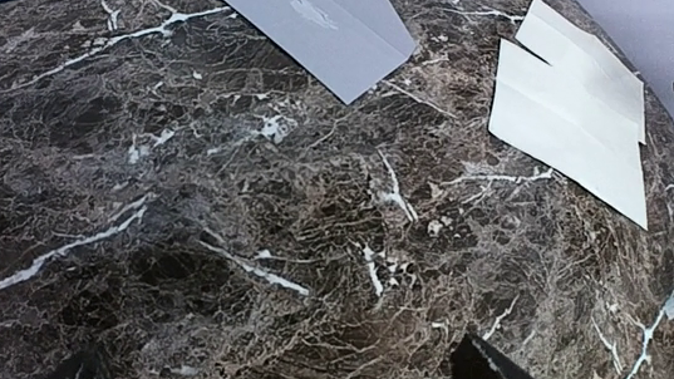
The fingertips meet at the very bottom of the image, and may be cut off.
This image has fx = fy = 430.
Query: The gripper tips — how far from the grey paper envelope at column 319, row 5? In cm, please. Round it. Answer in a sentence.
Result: The gap is 43 cm.
